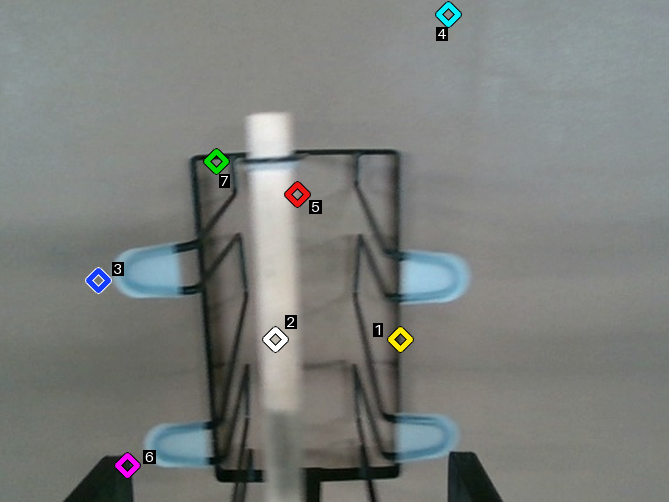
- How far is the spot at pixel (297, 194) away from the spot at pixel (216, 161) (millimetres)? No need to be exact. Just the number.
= 56
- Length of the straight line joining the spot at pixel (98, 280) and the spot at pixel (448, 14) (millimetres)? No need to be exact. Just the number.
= 279
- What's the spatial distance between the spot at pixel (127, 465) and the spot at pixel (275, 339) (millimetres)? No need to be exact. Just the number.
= 97
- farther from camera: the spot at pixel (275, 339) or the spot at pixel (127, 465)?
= spot at pixel (275, 339)
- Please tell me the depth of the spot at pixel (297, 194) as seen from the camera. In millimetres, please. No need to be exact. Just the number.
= 345
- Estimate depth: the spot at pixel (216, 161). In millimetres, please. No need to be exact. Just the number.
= 340
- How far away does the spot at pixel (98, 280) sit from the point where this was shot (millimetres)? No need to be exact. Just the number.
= 354
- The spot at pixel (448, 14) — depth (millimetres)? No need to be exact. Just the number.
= 325
